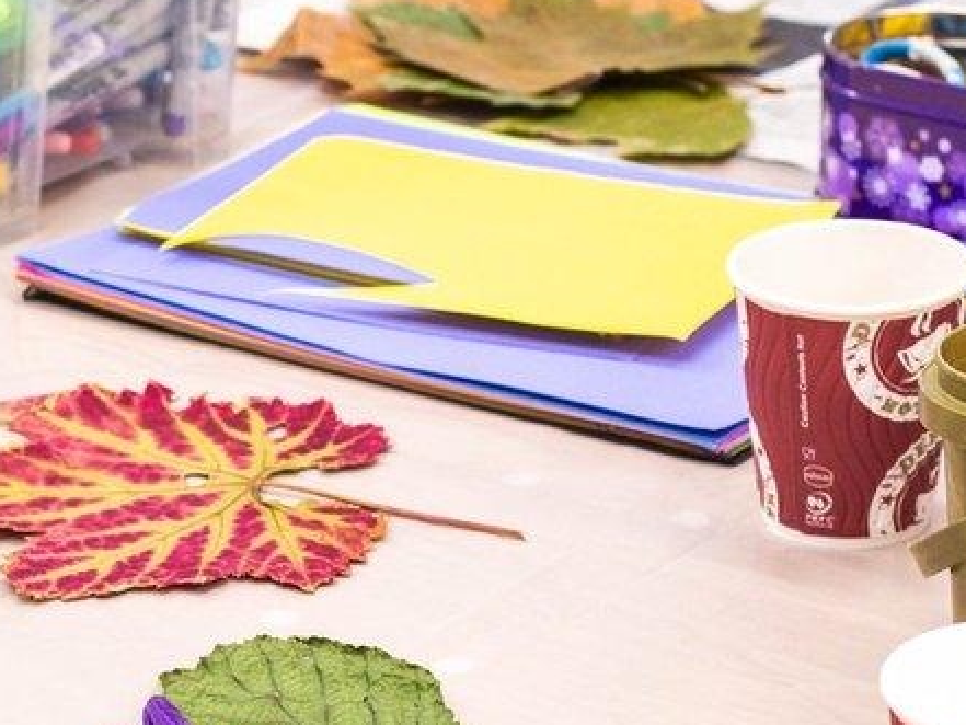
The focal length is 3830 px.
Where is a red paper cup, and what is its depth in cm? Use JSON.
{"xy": [844, 371], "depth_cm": 128.4}
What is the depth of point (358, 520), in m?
1.332
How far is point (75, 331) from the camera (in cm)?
151.2
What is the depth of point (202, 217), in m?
1.582
